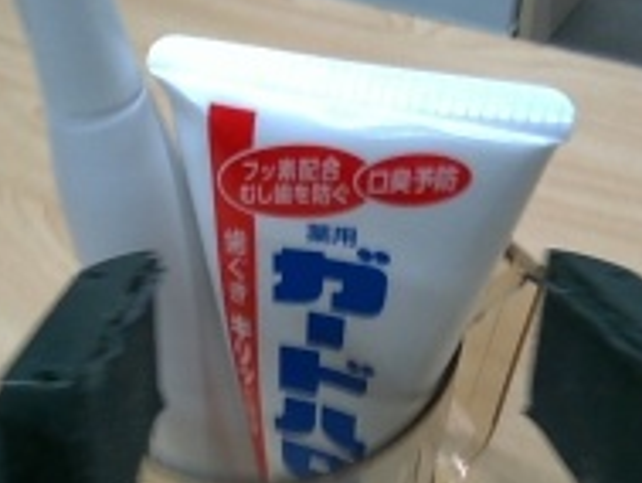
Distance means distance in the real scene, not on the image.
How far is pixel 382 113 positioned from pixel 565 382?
43mm

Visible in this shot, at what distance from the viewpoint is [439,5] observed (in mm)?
1442

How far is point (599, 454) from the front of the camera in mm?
84

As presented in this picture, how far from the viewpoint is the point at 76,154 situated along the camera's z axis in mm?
105

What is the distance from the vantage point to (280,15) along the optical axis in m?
0.453

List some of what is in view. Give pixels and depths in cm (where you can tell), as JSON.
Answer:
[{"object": "toothpaste tube", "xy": [365, 260]}, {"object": "white toothbrush handle", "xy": [79, 73], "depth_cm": 9.8}]

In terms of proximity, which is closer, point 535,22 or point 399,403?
point 399,403

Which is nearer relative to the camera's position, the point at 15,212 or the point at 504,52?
the point at 15,212

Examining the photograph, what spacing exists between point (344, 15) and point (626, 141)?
7.31 inches

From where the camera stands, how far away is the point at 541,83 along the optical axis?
0.381m

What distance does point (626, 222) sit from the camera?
304mm

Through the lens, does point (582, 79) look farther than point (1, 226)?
Yes

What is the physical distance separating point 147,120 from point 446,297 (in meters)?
0.055

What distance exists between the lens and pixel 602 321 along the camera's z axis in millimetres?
83

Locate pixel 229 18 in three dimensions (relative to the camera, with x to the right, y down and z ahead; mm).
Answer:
(-57, -137, 455)

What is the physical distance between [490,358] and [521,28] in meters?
1.307

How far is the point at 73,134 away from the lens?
10.3 centimetres

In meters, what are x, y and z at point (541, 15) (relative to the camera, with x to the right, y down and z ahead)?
(0.412, -0.423, 1.413)
